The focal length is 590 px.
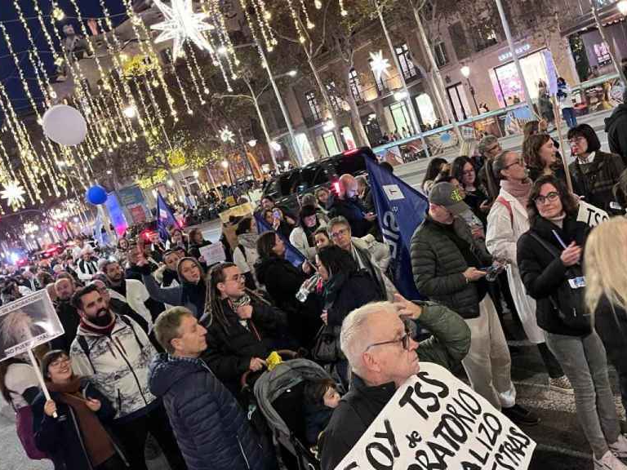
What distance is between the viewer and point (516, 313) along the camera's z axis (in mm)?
6357

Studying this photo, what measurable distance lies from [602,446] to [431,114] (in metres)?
40.3

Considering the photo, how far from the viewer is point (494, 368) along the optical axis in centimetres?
455

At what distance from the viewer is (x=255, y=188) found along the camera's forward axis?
35.8m

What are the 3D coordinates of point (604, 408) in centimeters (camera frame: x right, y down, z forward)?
(177, 105, 353)

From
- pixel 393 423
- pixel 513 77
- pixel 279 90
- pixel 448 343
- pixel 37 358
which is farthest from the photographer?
pixel 279 90

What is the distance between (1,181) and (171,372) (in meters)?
34.3

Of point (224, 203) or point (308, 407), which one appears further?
point (224, 203)

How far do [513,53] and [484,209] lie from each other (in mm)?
19884

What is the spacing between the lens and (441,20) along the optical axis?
37.1m

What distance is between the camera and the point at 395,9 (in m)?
31.9

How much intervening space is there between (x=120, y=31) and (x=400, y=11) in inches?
1685

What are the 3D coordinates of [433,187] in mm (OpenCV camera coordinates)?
(868, -344, 4249)

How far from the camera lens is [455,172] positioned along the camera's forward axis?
6550 millimetres

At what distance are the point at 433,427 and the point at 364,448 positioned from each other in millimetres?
306

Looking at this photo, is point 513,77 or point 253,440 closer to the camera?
point 253,440

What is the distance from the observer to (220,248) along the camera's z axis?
9.48m

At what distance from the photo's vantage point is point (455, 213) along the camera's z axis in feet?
14.0

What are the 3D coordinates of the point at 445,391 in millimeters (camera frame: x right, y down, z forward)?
(528, 625, 2357)

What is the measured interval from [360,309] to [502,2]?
34.9 meters

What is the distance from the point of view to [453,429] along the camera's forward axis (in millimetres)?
2270

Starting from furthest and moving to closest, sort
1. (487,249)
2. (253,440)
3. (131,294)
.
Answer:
(131,294)
(487,249)
(253,440)

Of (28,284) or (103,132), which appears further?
(103,132)
